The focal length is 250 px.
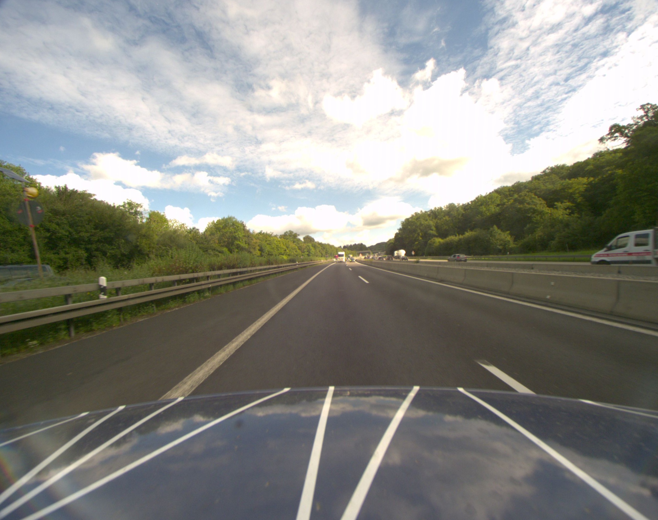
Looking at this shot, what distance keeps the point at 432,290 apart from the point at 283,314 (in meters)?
7.49

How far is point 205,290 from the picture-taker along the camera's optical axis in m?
11.5

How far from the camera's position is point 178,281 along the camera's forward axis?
9886 millimetres

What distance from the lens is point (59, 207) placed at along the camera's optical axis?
23962 mm

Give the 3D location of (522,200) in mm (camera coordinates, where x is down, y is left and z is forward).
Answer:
(-14950, -49068, 62865)

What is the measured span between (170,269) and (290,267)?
22.3 meters

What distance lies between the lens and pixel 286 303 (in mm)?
9779

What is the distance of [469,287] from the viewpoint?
12119 mm

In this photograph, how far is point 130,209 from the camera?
181ft

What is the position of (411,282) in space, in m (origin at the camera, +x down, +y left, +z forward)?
(1.42, -5.20, 15.70)

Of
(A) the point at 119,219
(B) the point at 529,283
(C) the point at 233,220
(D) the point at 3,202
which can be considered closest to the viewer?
(B) the point at 529,283

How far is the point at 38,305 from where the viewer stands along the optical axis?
17.2 feet

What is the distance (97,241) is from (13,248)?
7134mm

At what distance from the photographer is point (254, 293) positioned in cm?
1302

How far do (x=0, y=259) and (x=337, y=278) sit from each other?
82.9ft

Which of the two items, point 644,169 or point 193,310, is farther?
point 644,169

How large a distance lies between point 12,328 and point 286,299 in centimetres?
717

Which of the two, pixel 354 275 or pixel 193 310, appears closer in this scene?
pixel 193 310

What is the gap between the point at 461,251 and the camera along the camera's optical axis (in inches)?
3045

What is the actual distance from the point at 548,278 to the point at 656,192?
45.1 meters

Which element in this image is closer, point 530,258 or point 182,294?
point 182,294

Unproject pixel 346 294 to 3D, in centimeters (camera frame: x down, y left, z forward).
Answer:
(158, -82, 1157)

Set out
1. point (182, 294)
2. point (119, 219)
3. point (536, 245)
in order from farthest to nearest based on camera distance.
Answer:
point (536, 245) → point (119, 219) → point (182, 294)
